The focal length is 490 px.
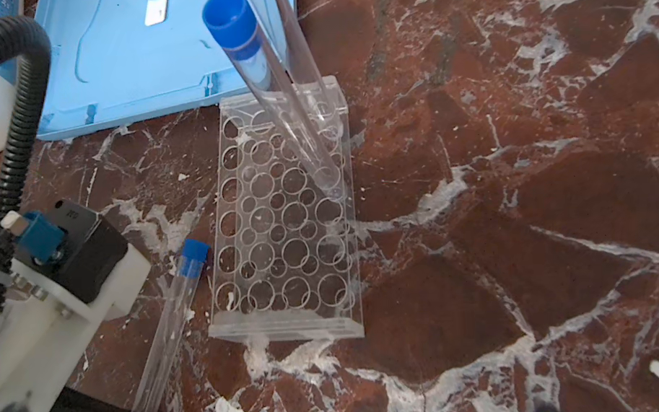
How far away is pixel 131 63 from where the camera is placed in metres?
0.368

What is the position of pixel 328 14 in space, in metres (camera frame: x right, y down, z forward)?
(-0.002, -0.128, 0.338)

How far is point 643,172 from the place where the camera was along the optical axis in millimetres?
260

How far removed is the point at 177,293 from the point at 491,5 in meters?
0.259

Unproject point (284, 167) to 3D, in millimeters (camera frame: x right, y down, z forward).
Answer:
(-30, -23, 307)

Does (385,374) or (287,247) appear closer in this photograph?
(385,374)

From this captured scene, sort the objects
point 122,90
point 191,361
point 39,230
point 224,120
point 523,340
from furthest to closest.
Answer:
point 122,90
point 224,120
point 191,361
point 523,340
point 39,230

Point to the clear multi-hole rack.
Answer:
(284,237)

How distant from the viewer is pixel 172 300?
1.003 ft

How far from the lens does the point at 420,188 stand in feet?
0.938

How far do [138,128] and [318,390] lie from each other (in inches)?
8.60

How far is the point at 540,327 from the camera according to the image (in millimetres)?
253

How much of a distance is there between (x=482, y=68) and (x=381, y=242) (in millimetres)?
115

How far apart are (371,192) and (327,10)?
0.440ft

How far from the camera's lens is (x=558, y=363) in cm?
24.7

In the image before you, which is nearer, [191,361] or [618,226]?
[618,226]

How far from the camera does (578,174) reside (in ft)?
0.878

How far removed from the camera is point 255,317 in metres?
0.288
